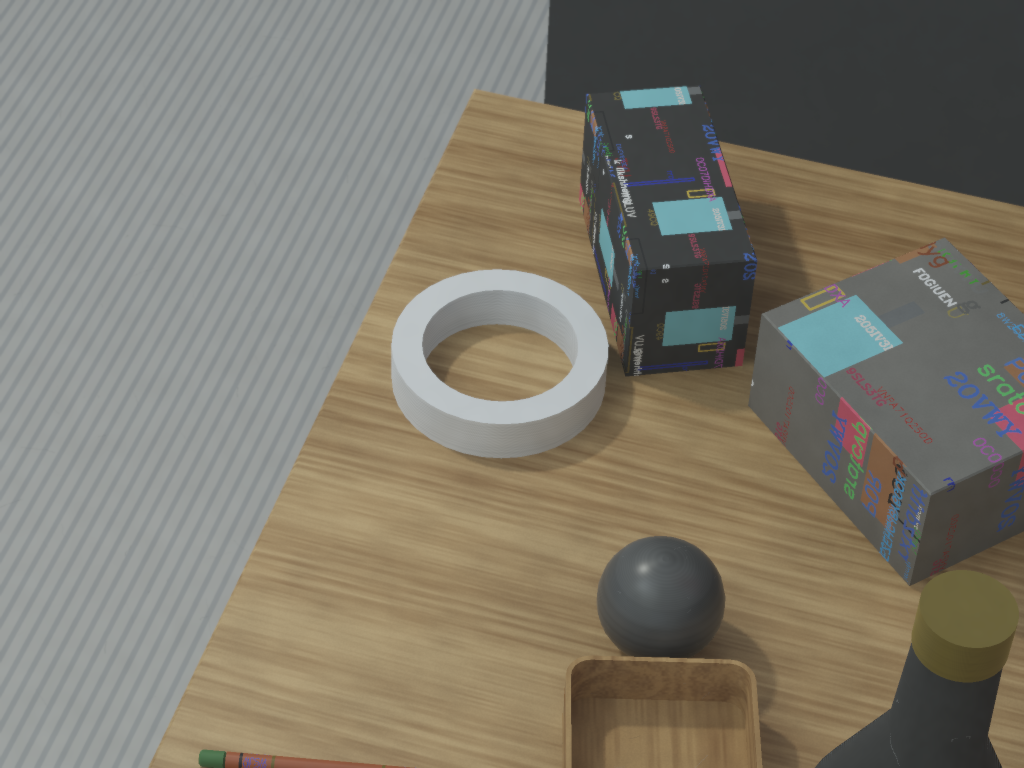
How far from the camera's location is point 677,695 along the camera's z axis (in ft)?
3.584

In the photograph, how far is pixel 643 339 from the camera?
3.990ft

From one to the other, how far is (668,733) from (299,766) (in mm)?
160

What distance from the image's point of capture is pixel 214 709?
1.087 metres

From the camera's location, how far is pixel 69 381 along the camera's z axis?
7.478 feet

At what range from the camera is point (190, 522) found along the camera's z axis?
2168 mm

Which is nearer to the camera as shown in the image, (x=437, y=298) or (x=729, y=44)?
(x=437, y=298)

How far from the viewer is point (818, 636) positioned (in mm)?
1126

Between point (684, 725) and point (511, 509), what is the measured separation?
0.477 feet

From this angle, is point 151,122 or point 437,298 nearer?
point 437,298

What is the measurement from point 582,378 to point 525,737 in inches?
7.75

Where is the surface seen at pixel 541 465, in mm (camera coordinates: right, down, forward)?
(14, 39, 1192)

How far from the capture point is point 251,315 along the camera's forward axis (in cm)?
234.6

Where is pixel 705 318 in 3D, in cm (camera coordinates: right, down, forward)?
(9.4, -3.2, 121.2)

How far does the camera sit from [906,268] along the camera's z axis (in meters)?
1.200

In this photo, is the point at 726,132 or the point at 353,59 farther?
the point at 353,59

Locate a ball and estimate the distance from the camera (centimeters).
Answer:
[660, 598], 107.3 centimeters

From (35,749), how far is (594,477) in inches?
37.28
